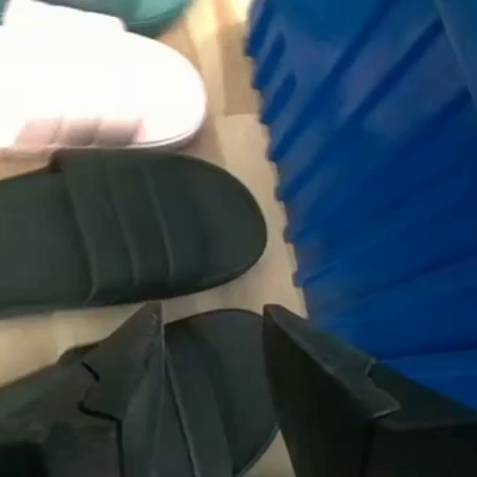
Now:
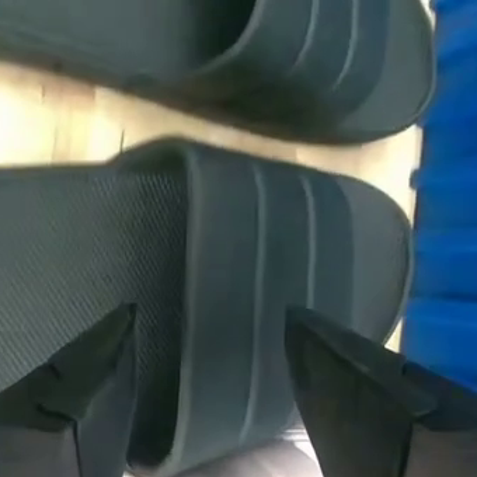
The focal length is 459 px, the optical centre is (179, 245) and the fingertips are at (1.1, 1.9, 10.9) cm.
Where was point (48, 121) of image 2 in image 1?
[30, 344]
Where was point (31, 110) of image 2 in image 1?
[19, 341]
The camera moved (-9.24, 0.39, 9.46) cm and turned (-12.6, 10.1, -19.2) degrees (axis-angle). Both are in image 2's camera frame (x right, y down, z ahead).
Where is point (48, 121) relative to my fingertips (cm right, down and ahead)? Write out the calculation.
In image 1: (30, 344)
Lens distortion: small
With the camera's turn undone = (30, 344) rotated by (12.6, -10.1, 19.2) degrees = (-72, 175)
Parallax in x = -72 - 48 = -120 px
Pixels from centre = -72 - 179 = -251 px
Depth = (focal length * move right - pixels from centre * move ahead) / parallax = (459 * (-9.24) - (-251) * 9.46) / (-120) = (-4241.16 - (-2374.46)) / (-120) = -1866.7 / (-120) = 15.6 cm
Right of the camera = (x - centre x) * depth / focal length = (48 - 179) * 15.6 / 459 = -4.5 cm
Down from the camera = (y - centre y) * depth / focal length = (121 - 245) * 15.6 / 459 = -4.2 cm
From the fingertips = (right, down, depth) - fingertips = (-4.5, -4.2, 15.6) - (1.1, 1.9, 10.9) = (-5.6, -6.1, 4.7) cm
Between the fingers? no
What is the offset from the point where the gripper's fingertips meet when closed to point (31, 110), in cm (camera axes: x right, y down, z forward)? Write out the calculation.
In image 1: (19, 341)
Lens distortion: small
With the camera's turn undone = (19, 341) rotated by (12.6, -10.1, 19.2) degrees = (-84, 168)
Parallax in x = -84 - 31 = -115 px
Pixels from centre = -84 - 179 = -263 px
Depth = (focal length * move right - pixels from centre * move ahead) / parallax = (459 * (-9.24) - (-263) * 9.46) / (-115) = (-4241.16 - (-2487.98)) / (-115) = -1753.18 / (-115) = 15.2 cm
Right of the camera = (x - centre x) * depth / focal length = (31 - 179) * 15.2 / 459 = -4.9 cm
Down from the camera = (y - centre y) * depth / focal length = (110 - 245) * 15.2 / 459 = -4.5 cm
From the fingertips = (right, down, depth) - fingertips = (-4.9, -4.5, 15.2) - (1.1, 1.9, 10.9) = (-6.0, -6.4, 4.3) cm
Between the fingers? no
